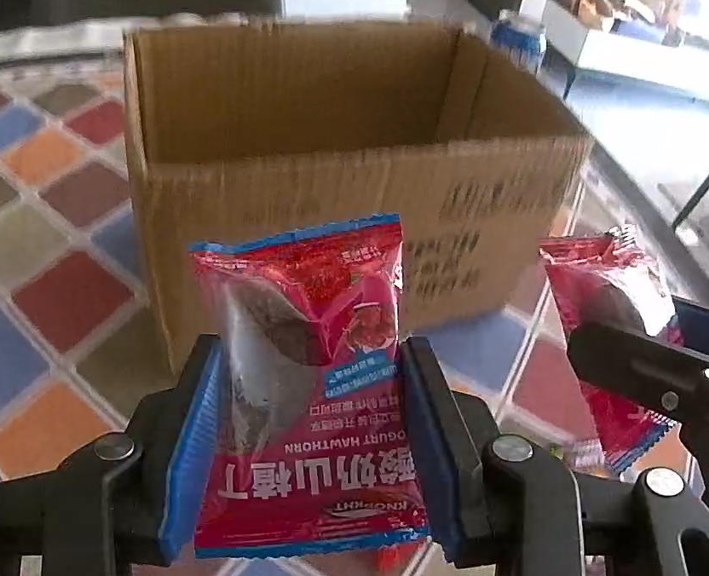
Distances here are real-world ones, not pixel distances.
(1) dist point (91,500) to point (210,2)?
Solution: Close to 73.3 cm.
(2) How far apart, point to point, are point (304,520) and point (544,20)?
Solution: It comes to 274.5 cm.
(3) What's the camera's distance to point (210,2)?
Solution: The depth is 63.5 cm.
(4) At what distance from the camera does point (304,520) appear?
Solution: Close to 10.7 cm.
